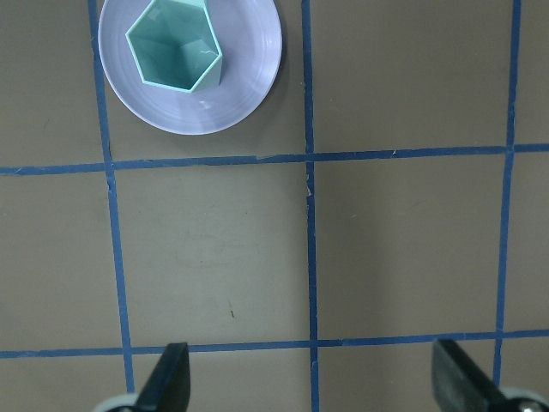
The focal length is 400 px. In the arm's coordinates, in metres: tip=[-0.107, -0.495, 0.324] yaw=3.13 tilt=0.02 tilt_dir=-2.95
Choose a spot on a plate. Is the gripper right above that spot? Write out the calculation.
Plate: at (246, 25)
Where the gripper would land: (284, 224)
Error right in the picture ≈ -0.039 m
Error up in the picture ≈ 0.234 m
Picture right, in the arm's axes = (cos(yaw), sin(yaw)) = (cos(3.13), sin(3.13)) = (-1.000, 0.012)
Picture up, in the arm's axes = (-sin(yaw), cos(yaw)) = (-0.012, -1.000)
Move = error right × picture right + error up × picture up = -0.039 × (-1.000, 0.012) + 0.234 × (-0.012, -1.000) = (0.036, -0.234) m
Goal = tip + move = (-0.107, -0.495) + (0.036, -0.234) = (-0.071, -0.729) m
Distance to move = √(0.036² + (-0.234)²) = 0.237 m
Lined up (within 0.02 m)? 0.237 ≥ 0.02, so no
